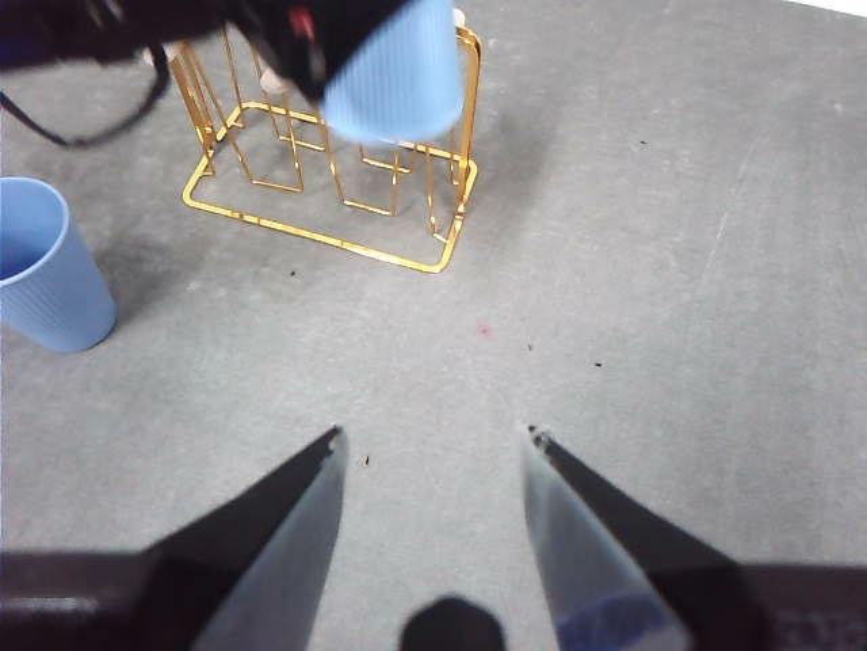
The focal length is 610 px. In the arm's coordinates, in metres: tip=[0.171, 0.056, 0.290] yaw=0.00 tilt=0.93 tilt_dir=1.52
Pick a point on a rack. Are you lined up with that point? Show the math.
Rack: at (332, 242)
Going straight down, the gripper lands at: (404, 610)
Offset right in the image ≈ -0.070 m
Offset up in the image ≈ 0.268 m
Image right, in the arm's axes = (cos(yaw), sin(yaw)) = (cos(0.00), sin(0.00)) = (1.000, 0.000)
Image up, in the arm's axes = (-sin(yaw), cos(yaw)) = (0.000, 1.000)
Move = offset right × image right + offset up × image up = -0.070 × (1.000, 0.000) + 0.268 × (0.000, 1.000) = (-0.070, 0.268) m
Goal = tip + move = (0.171, 0.056) + (-0.070, 0.268) = (0.101, 0.324) m
Distance to move = √((-0.070)² + 0.268²) = 0.277 m
Lined up (within 0.02 m)? 0.277 ≥ 0.02, so no
